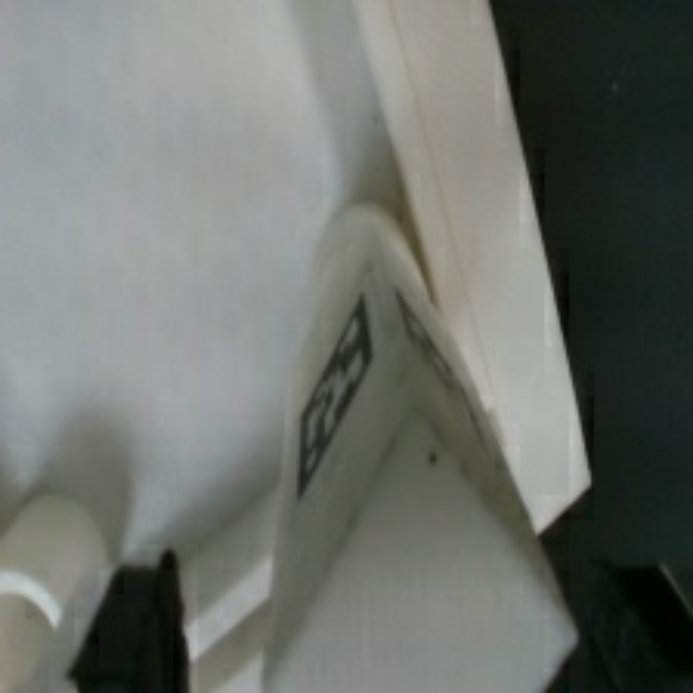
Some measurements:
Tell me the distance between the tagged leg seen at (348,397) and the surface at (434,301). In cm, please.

5.8 cm

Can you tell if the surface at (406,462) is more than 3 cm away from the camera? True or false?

True

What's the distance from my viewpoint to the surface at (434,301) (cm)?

13.3 cm

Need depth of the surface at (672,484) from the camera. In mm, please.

181 mm

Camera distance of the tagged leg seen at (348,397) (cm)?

8.1 cm

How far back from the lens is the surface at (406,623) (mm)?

63 mm

